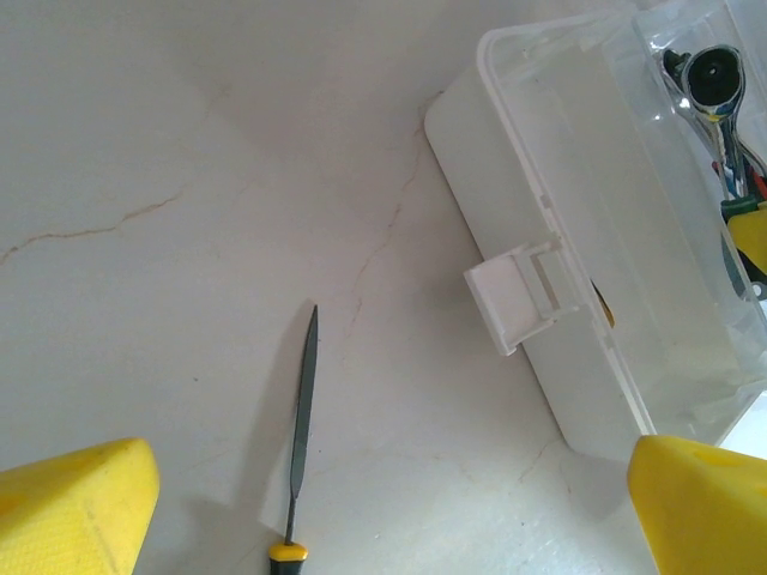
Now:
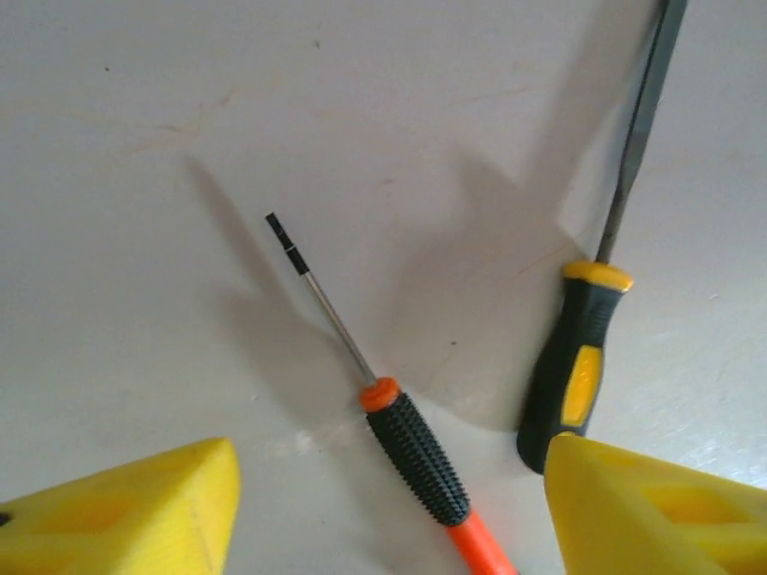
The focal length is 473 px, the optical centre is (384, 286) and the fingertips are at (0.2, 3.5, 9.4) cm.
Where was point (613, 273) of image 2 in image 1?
[293, 550]
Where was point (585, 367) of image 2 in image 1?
out of view
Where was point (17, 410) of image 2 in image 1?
out of view
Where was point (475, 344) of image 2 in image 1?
out of view
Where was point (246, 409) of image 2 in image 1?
out of view
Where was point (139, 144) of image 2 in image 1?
out of view
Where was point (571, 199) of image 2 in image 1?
[267, 505]
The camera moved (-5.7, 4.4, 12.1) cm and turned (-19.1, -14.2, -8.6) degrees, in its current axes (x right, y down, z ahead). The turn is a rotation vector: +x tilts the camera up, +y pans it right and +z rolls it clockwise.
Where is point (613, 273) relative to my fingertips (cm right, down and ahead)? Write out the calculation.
Same point in image 1: (293, 550)
Lens distortion: small
Corrected for the turn = (293, 550) rotated by (19.1, 14.2, 8.6) degrees = (393, 361)
Disparity in x = 393 − 613 = -220 px
Pixels from centre = 393 − 384 = 9 px
Depth = (focal length × move right − pixels from centre × move ahead) ÷ disparity = (473 × (-5.7) − 9 × 12.1) ÷ (-220) = (-2696.1 − 108.9) ÷ (-220) = -2805 ÷ (-220) = 12.8 cm
Right of the camera = (x − centre x) × depth ÷ focal length = (613 − 384) × 12.8 ÷ 473 = 6.2 cm
Down from the camera = (y − centre y) × depth ÷ focal length = (273 − 286) × 12.8 ÷ 473 = -0.4 cm
From the fingertips = (right, down, depth) − fingertips = (6.2, -0.4, 12.8) − (0.2, 3.5, 9.4) = (6.0, -3.9, 3.4) cm
Would the fingertips close on that exact spot? no
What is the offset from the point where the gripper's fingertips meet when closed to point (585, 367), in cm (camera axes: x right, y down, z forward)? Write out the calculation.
Same point in image 1: out of view, so can't triangulate
Depth ≈ 12.6 cm
Right of the camera = (x − centre x) × depth ÷ focal length = (585 − 384) × 12.6 ÷ 473 = 5.4 cm
Down from the camera = (y − centre y) × depth ÷ focal length = (367 − 286) × 12.6 ÷ 473 = 2.2 cm
From the fingertips = (right, down, depth) − fingertips = (5.4, 2.2, 12.6) − (0.2, 3.5, 9.4) = (5.2, -1.3, 3.2) cm
Would the fingertips close on that exact spot? no
